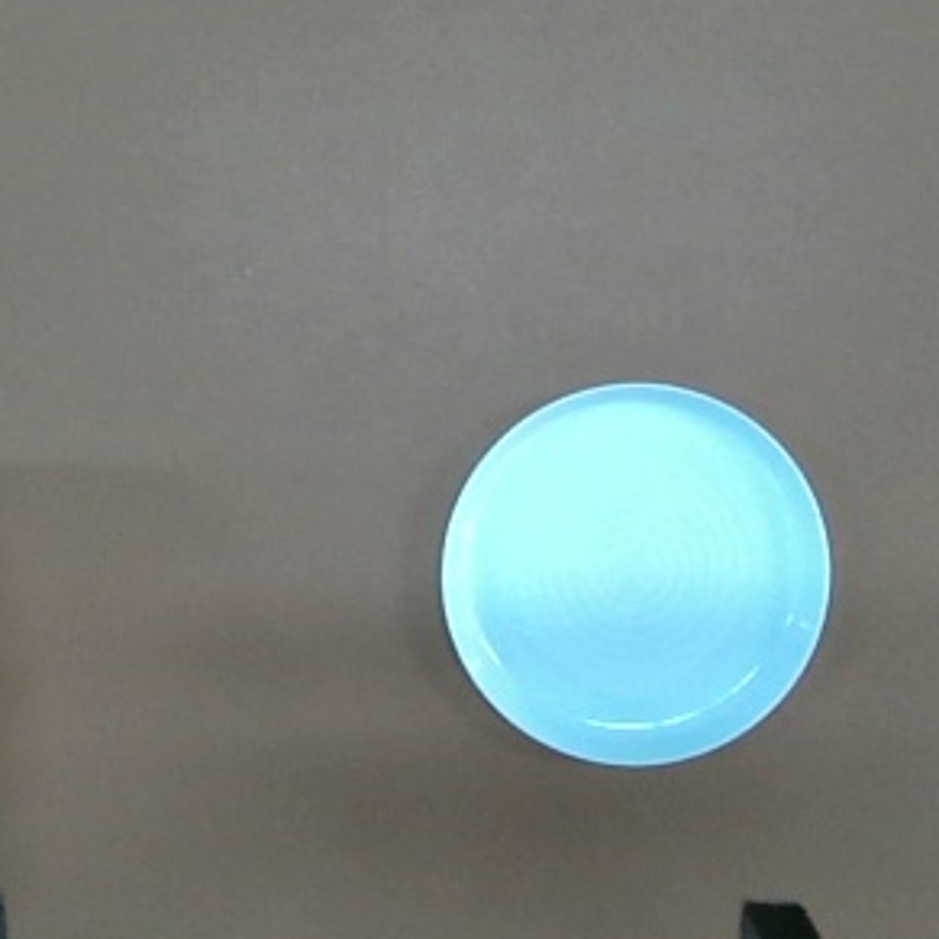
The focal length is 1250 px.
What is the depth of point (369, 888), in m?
0.629
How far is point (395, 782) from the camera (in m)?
0.624
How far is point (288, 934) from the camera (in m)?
0.632
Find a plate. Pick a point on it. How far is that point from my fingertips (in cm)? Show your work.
Where the fingertips would meet: at (383, 930), depth ≈ 16.4 cm
Plate: at (634, 543), depth ≈ 60.6 cm
Forward = object depth − fingertip depth = 60.6 − 16.4 = 44.2 cm
Right of the fingertips ≈ 9.2 cm
Down from the fingertips ≈ -2.7 cm
Total distance = √(forward² + right² + down²) = √(44.2² + 9.2² + (-2.7)²) = 45.2 cm
